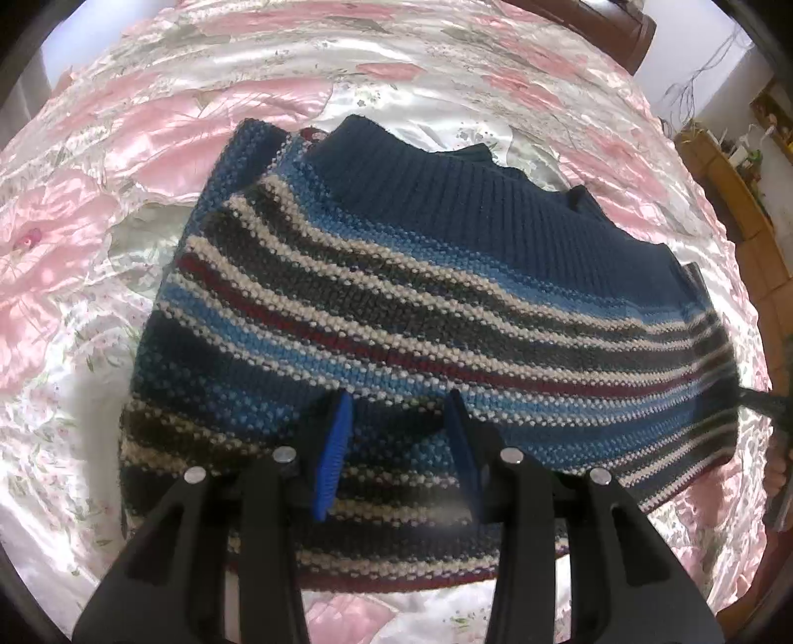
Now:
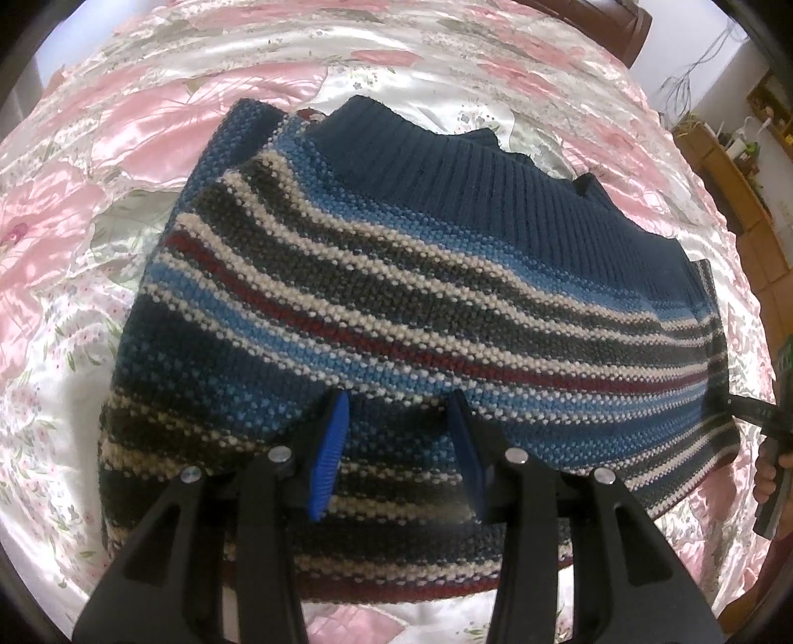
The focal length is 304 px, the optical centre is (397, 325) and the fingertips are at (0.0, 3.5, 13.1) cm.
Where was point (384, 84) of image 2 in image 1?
[387, 101]
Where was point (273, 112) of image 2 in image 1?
[276, 132]
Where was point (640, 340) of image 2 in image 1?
[623, 346]
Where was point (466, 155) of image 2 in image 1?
[457, 172]
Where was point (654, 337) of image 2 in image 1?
[638, 342]
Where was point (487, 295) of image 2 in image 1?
[475, 306]
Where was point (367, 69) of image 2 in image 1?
[370, 85]
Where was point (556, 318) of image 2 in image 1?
[540, 327]
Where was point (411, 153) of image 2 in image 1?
[404, 172]
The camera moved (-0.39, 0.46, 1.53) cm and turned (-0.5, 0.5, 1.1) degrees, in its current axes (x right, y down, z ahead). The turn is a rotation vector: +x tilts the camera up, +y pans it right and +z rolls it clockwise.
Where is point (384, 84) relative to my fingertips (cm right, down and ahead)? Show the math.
Match in image 1: (387, 101)
Lens distortion: too large to triangulate
Depth by eye ≈ 19.0 cm
Right of the camera ≈ -1.1 cm
Down from the camera ≈ -19.7 cm
From the fingertips = (right, down, depth) − fingertips = (-1.1, -19.7, 19.0) − (0.0, 3.5, 13.1) = (-1.1, -23.2, 5.9) cm
Is that point where the fingertips would close? no
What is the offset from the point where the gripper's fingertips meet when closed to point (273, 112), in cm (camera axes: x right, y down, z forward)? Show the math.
Match in image 1: (276, 132)
Lens distortion: too large to triangulate
Depth by eye ≈ 14.0 cm
Right of the camera ≈ -7.6 cm
Down from the camera ≈ -13.0 cm
From the fingertips = (right, down, depth) − fingertips = (-7.6, -13.0, 14.0) − (0.0, 3.5, 13.1) = (-7.6, -16.5, 0.9) cm
Is that point where the fingertips would close? no
